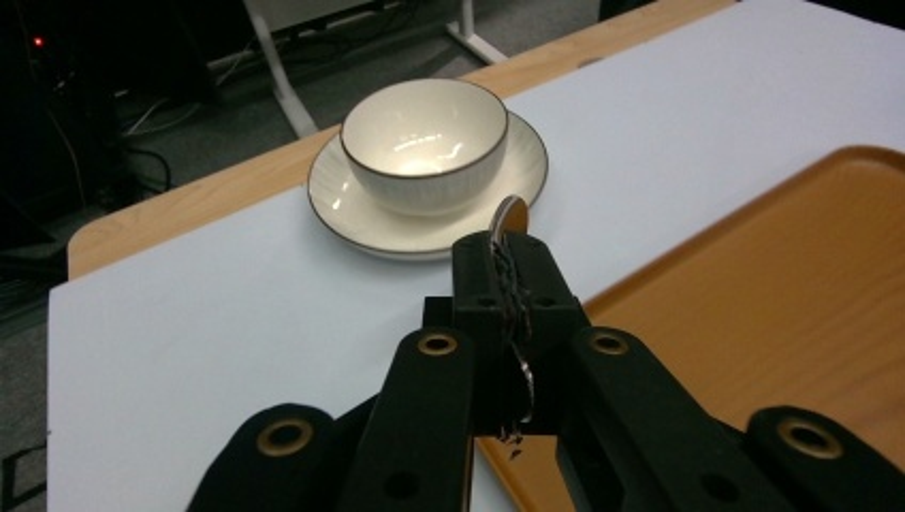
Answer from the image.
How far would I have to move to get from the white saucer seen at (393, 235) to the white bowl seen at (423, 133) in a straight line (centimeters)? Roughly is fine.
8 cm.
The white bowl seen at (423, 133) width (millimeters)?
108 mm.
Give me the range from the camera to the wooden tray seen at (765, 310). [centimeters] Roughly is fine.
28 cm.
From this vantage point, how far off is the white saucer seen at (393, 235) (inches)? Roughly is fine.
13 in.
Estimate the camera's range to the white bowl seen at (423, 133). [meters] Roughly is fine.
0.36 m.
